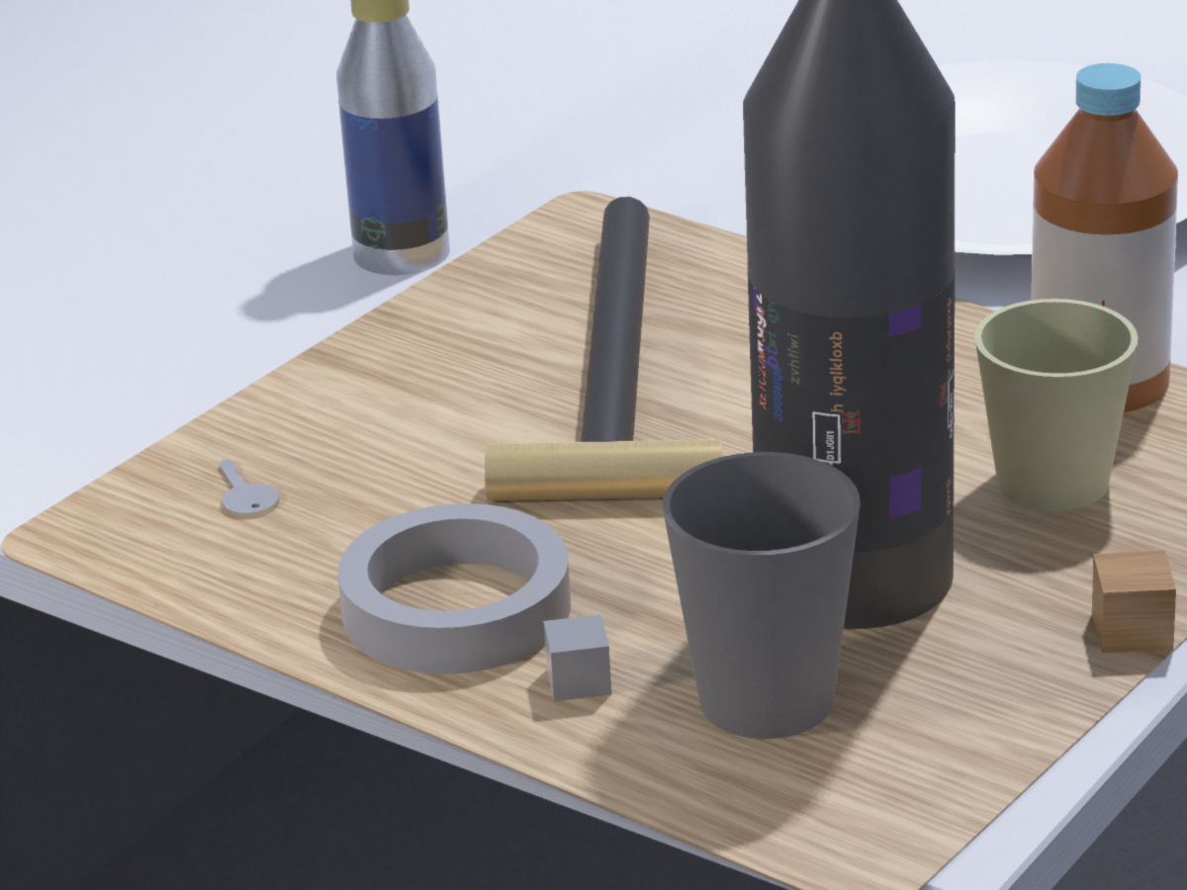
**Question:** The bottle seen at column 392, row 142 and the block seen at column 1134, row 601: which of them is farther from the lens?
**Answer:** The bottle.

**Question:** What's the 3D distance the block seen at column 1134, row 601 to the cup seen at column 1054, row 398? Spell it out.
**Answer:** Twelve centimetres.

**Question:** Which of the spot at column 1052, row 110 and the cup seen at column 1054, row 398 is at the front, depth-wise?
**Answer:** The cup seen at column 1054, row 398.

**Question:** What distance separates the spot at column 620, row 371 from the camera? Spell it out.
**Answer:** One hundred sixty-six centimetres.

**Question:** the spot at column 325, row 137 vs the spot at column 1067, row 191, which is further away
**Answer:** The spot at column 325, row 137.

**Question:** Tell me the distance from the viewpoint to the key seen at column 246, row 494. Spell it out.
**Answer:** One hundred sixty-two centimetres.

